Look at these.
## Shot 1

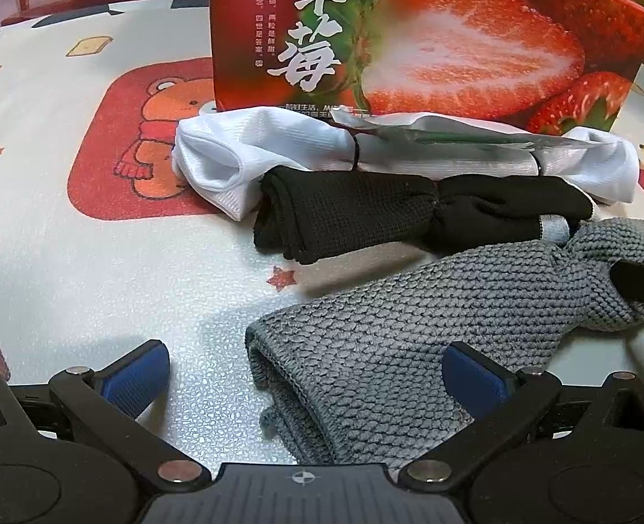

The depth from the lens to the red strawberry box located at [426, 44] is 0.22 m.
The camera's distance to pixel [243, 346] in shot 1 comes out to 0.16 m.
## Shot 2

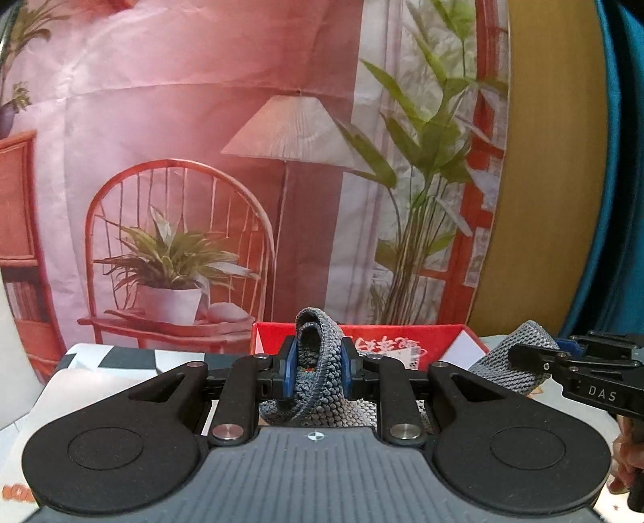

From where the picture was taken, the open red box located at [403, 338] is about 0.39 m away.
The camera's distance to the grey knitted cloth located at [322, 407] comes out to 0.12 m.
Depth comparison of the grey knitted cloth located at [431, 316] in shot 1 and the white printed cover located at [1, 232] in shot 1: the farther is the white printed cover.
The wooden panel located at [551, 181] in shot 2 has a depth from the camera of 0.53 m.
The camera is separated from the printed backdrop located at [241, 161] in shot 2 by 0.49 m.
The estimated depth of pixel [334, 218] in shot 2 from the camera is 0.56 m.
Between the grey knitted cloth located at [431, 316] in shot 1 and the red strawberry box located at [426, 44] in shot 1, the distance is 0.16 m.
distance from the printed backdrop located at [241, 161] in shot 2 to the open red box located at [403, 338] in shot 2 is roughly 0.39 m
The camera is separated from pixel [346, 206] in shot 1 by 0.17 m.
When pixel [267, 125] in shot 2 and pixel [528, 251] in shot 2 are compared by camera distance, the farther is pixel [528, 251] in shot 2.
